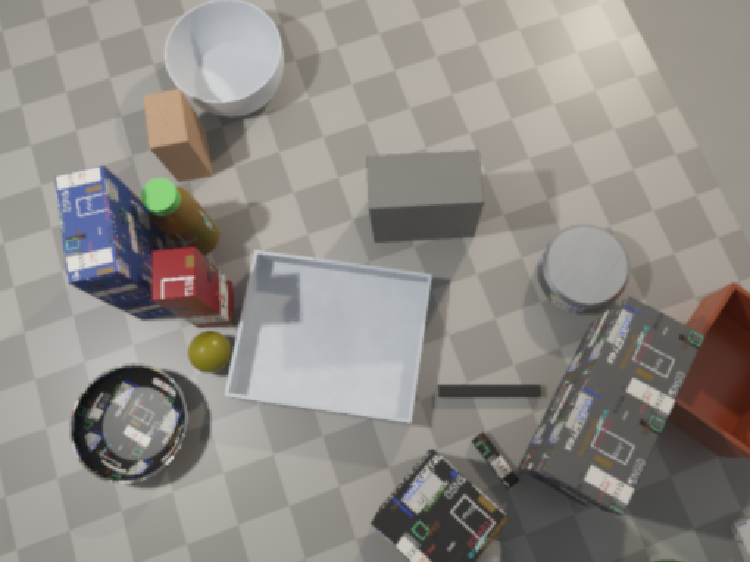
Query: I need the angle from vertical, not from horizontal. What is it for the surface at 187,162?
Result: 0°
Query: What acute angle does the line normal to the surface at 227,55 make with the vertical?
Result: 0°
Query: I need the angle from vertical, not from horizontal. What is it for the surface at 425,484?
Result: 90°
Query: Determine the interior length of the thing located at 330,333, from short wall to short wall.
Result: 0.169 m
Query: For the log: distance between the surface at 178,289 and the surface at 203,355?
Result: 0.096 m
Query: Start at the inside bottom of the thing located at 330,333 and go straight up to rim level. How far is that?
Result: 0.024 m
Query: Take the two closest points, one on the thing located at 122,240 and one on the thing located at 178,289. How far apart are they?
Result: 0.015 m
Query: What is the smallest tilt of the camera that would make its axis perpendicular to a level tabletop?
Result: 15°
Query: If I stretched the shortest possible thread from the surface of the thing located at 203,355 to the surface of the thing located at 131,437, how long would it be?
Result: 0.021 m
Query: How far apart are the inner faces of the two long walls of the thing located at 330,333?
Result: 0.137 m
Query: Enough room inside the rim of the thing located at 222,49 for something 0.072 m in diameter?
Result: yes
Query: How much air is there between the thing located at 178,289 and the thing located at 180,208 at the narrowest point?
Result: 0.033 m
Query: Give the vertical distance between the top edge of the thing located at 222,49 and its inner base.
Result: 0.052 m
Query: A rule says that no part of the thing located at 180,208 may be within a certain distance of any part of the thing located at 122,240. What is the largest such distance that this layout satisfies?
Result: 0.007 m
